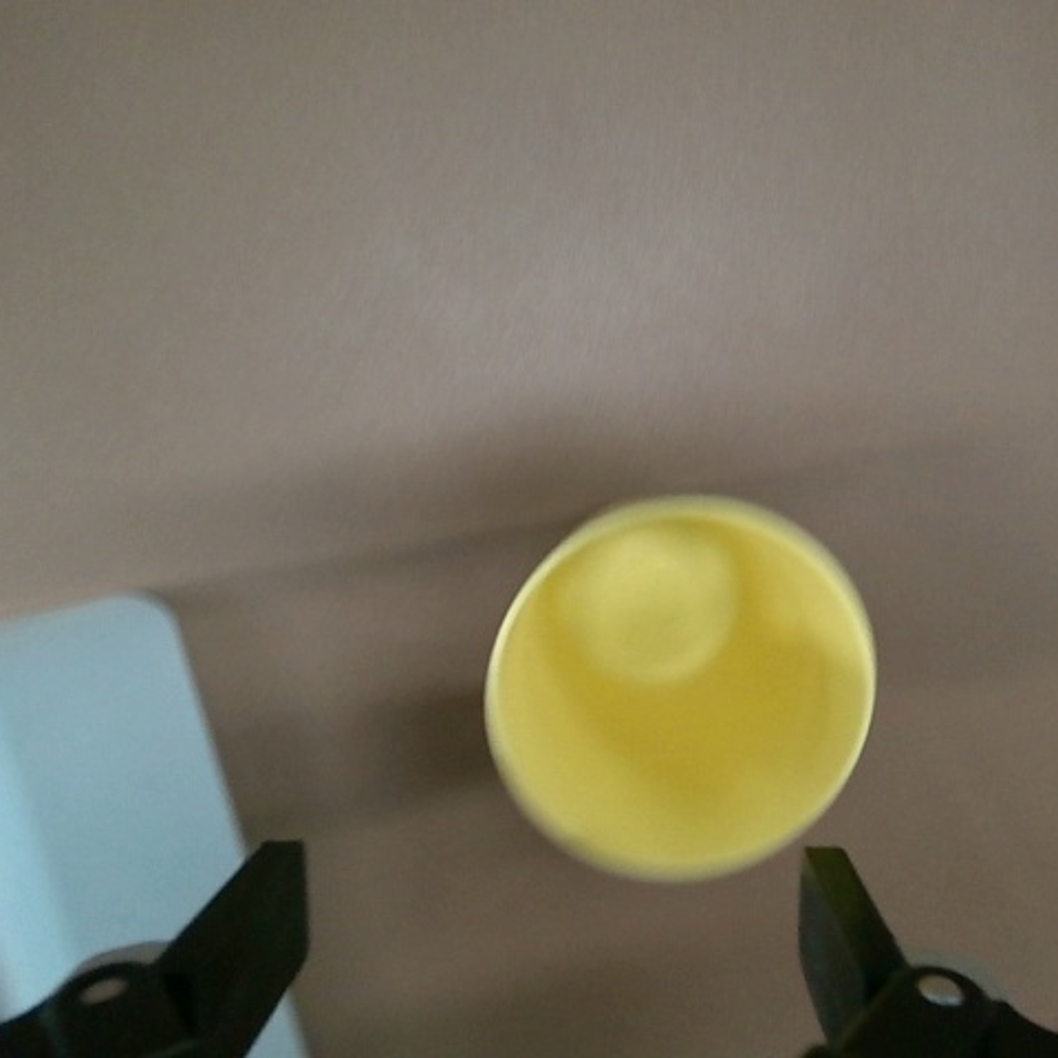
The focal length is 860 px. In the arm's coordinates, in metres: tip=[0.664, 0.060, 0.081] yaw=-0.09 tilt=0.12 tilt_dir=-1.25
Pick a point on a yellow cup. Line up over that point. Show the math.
Yellow cup: pixel (679, 677)
Where the gripper would land: (558, 814)
Gap right in the picture ~ 0.035 m
Gap up in the picture ~ 0.005 m
Picture right, in the arm's axes = (cos(yaw), sin(yaw)) = (cos(-0.09), sin(-0.09)) = (0.996, -0.090)
Picture up, in the arm's axes = (-sin(yaw), cos(yaw)) = (0.090, 0.996)
Move = gap right * picture right + gap up * picture up = 0.035 * (0.996, -0.090) + 0.005 * (0.090, 0.996) = (0.035, 0.002) m
Target = tip + move = (0.664, 0.060) + (0.035, 0.002) = (0.699, 0.062) m
Length of the move = sqrt(0.035**2 + 0.002**2) = 0.035 m
Lined up before moving (within 0.02 m)? 0.035 >= 0.02, so no
